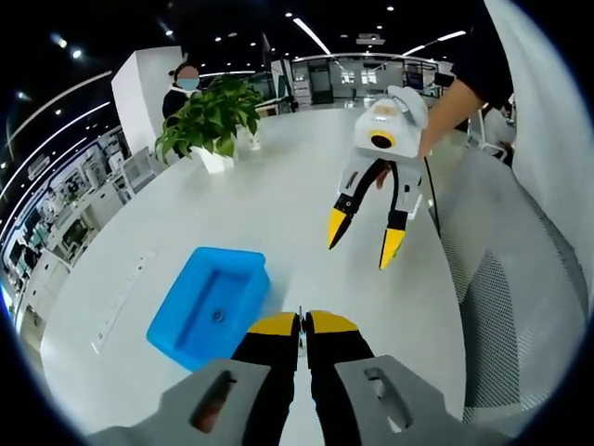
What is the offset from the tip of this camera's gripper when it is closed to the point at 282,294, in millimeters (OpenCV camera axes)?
(-28, 36, 138)

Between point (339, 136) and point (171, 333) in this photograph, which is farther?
point (339, 136)

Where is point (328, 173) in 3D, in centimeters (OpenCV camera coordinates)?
(7.1, -13.4, 50.1)

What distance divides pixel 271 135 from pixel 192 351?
1.003 m

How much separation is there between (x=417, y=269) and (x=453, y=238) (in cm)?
11.4

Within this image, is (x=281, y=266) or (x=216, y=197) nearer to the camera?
(x=281, y=266)

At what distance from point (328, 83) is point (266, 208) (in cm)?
628.6

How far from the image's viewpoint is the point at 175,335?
200 millimetres

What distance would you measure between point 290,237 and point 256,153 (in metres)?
0.525

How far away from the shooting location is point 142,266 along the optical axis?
1.086ft

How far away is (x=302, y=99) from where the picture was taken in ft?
17.755

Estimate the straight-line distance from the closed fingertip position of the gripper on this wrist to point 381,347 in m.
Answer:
0.131

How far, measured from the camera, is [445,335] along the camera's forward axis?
0.520ft

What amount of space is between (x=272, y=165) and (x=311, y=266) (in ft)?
1.373

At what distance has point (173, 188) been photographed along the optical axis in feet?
2.138

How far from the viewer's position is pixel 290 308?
0.235 m

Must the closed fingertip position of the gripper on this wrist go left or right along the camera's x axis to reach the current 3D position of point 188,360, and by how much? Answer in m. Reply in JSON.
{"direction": "left", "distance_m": 0.126}

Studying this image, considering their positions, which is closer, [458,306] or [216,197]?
[458,306]

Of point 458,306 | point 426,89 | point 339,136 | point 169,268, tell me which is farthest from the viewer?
point 426,89

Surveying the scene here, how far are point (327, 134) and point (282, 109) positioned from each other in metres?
1.713

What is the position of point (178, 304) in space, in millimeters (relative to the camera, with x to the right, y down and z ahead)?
(-171, 112, 220)

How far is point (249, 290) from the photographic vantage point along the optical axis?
211 millimetres

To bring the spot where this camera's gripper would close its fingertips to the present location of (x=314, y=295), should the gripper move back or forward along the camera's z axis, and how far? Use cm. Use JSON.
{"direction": "forward", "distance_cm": 13.0}

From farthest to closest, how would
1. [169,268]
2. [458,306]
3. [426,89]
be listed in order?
[426,89] > [169,268] > [458,306]

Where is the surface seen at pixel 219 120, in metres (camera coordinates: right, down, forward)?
(-0.220, -0.281, 0.444)

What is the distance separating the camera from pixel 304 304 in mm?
237

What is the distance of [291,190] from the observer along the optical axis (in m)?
0.462
